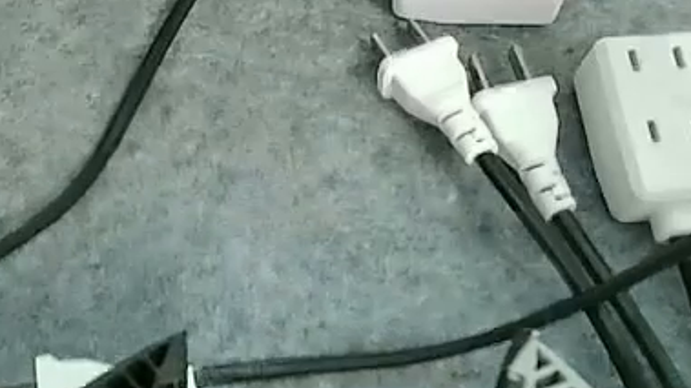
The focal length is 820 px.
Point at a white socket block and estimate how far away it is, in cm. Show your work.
Location: (659, 121)
Endpoints: (631, 37), (686, 230)
Apparent size = √((686 − 631)² + (230 − 37)²) = 201 px
True size ≈ 5.7 cm
Depth = focal length × true size ÷ apparent size = 820 × 5.7 ÷ 201 = 23.3 cm
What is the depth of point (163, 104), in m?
0.244
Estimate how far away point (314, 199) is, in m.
0.232
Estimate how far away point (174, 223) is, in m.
0.229
